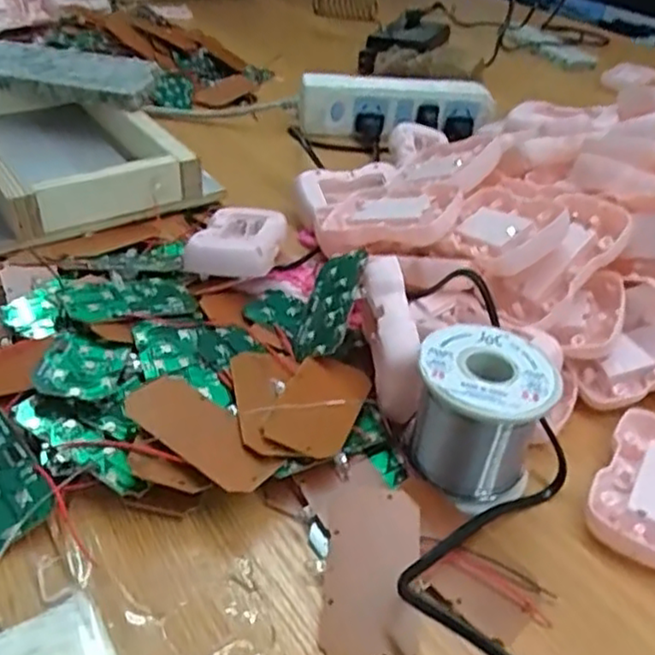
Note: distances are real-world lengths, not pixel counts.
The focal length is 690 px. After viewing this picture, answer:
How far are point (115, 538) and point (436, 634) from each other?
137 mm

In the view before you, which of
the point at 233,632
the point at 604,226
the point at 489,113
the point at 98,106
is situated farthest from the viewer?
the point at 489,113

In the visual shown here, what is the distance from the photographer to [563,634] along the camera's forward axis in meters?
0.271

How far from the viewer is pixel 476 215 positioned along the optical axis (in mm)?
431

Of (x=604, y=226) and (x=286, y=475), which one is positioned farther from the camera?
(x=604, y=226)

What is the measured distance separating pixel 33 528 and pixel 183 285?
0.178 meters

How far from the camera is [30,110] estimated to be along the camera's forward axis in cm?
63.9

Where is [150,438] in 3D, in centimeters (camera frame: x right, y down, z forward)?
(-7.7, 4.8, 29.9)

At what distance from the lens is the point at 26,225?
47.0 cm

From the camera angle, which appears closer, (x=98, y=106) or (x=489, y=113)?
(x=98, y=106)

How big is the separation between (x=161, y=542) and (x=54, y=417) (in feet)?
0.255

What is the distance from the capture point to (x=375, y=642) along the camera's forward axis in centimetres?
25.7

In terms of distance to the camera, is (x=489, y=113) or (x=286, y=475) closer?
(x=286, y=475)

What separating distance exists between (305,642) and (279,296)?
0.214m

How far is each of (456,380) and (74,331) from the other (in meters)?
0.198

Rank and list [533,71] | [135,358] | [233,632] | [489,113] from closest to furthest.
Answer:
[233,632] → [135,358] → [489,113] → [533,71]

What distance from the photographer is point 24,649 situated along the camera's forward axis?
243 millimetres

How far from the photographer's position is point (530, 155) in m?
0.469

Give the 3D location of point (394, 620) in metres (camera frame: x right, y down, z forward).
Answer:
(0.026, 0.113, 0.264)

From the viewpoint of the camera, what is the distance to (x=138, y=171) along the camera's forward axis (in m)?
0.492

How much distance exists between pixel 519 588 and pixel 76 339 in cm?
24.1

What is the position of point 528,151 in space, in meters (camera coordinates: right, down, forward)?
(0.138, -0.120, 0.469)

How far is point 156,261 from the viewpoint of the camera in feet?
1.450
